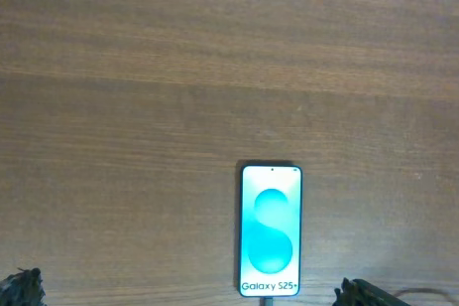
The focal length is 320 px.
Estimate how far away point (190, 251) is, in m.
0.39
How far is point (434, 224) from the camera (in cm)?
42.5
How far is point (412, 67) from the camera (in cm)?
42.3
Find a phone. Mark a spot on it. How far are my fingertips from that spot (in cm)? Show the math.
Where the fingertips would meet: pixel (194, 294), depth ≈ 9.5 cm
Phone: pixel (270, 238), depth ≈ 38.8 cm
Forward = object depth − fingertip depth = 38.8 − 9.5 = 29.3 cm
Right of the fingertips ≈ 8.8 cm
Down from the fingertips ≈ 3.7 cm
Straight-line distance = √(forward² + right² + down²) = √(29.3² + 8.8² + 3.7²) = 30.8 cm
